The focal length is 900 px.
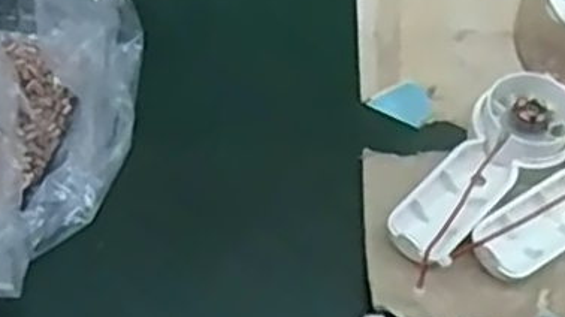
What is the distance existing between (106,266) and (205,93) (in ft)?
0.346

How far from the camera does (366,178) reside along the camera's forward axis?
43.3cm

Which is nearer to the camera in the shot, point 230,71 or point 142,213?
point 142,213

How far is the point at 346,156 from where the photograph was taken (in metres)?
0.438

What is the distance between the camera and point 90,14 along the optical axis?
1.430 ft

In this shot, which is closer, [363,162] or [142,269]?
[142,269]

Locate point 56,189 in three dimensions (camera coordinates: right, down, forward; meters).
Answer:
(-0.102, 0.014, 0.398)

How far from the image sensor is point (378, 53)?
0.477 metres

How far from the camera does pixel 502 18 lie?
49.1cm

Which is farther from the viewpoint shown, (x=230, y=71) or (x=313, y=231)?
(x=230, y=71)

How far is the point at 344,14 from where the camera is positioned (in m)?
0.490

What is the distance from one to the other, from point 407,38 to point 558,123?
9.2 cm

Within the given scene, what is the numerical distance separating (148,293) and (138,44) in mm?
137

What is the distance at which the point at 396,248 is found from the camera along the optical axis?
15.94 inches

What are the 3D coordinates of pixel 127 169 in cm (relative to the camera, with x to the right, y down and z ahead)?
(-7.2, 0.5, 41.6)

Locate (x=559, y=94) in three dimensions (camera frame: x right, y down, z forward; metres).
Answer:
(0.131, -0.030, 0.439)

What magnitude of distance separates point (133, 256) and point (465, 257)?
0.146 meters

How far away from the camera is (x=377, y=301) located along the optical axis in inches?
15.42

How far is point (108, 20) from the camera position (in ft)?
1.448

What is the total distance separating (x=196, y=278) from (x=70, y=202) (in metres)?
0.066

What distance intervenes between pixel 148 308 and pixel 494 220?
0.515 feet
